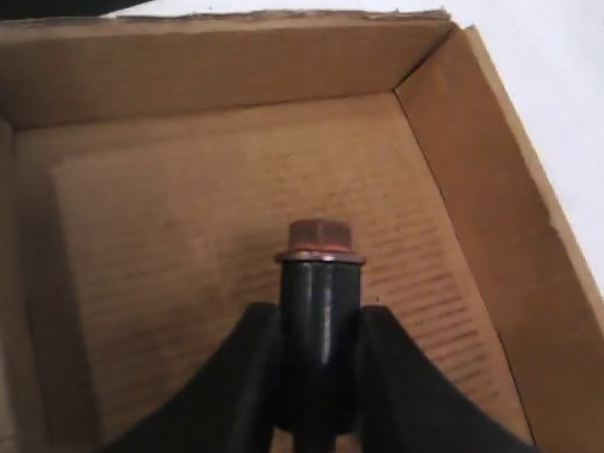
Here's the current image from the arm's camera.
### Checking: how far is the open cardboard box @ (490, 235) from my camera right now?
about 0.179 m

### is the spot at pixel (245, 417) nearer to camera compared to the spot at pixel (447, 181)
yes

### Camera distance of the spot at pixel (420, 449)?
about 0.069 m

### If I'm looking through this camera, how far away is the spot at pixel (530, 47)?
about 0.257 m

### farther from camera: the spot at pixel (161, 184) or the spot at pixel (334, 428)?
the spot at pixel (161, 184)

